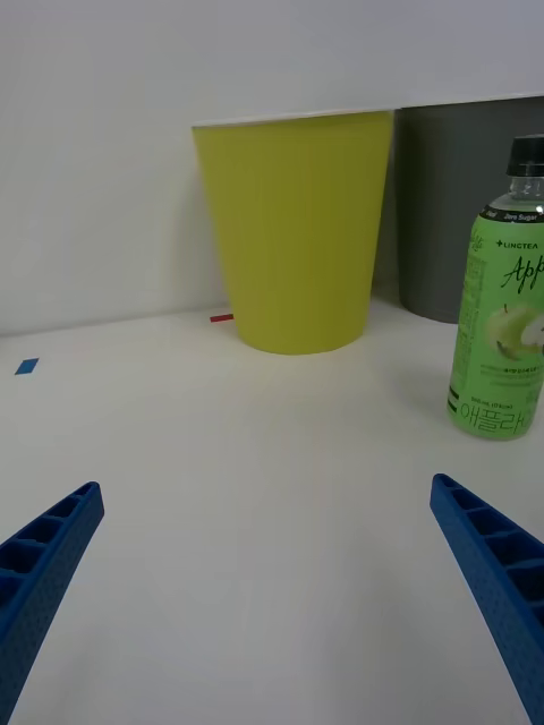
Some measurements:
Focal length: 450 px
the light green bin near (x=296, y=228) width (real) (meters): 0.167
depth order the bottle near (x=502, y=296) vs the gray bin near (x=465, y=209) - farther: gray bin
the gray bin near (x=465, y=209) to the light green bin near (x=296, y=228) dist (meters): 0.181
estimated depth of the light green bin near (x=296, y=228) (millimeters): 406
